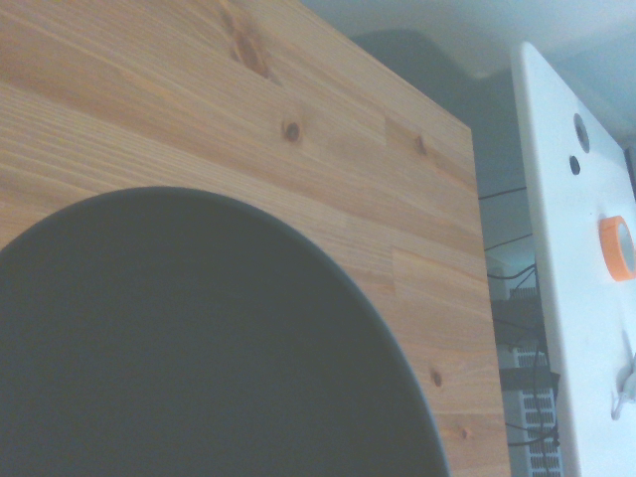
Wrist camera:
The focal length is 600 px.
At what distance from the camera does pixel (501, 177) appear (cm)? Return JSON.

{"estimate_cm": 142.4}

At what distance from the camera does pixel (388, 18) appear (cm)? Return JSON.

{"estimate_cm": 91.0}

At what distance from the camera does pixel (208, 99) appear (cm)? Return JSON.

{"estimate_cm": 38.1}

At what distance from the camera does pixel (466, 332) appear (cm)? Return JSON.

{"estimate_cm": 57.9}

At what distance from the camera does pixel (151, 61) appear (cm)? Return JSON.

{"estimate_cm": 35.3}

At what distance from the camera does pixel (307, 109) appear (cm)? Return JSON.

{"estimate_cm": 46.0}

